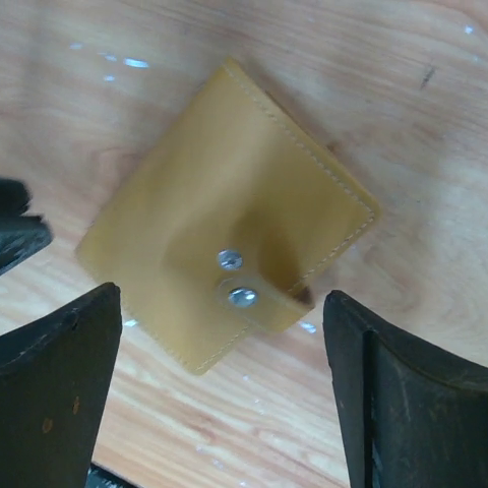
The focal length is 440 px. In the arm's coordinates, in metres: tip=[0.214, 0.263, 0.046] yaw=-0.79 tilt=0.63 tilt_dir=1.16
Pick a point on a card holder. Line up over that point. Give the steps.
Card holder: at (238, 210)
Going straight down, the gripper lands at: (234, 277)
Gap right in the image ≈ 0.002 m
Gap up in the image ≈ 0.026 m
Image right, in the arm's axes = (cos(yaw), sin(yaw)) = (cos(-0.79), sin(-0.79)) = (0.704, -0.710)
Image up, in the arm's axes = (-sin(yaw), cos(yaw)) = (0.710, 0.704)
Move = gap right × image right + gap up × image up = 0.002 × (0.704, -0.710) + 0.026 × (0.710, 0.704) = (0.020, 0.017) m
Target = tip + move = (0.214, 0.263) + (0.020, 0.017) = (0.234, 0.280) m
Length of the move = √(0.020² + 0.017²) = 0.026 m
Lined up to begin with (within 0.02 m)? 0.026 ≥ 0.02, so no
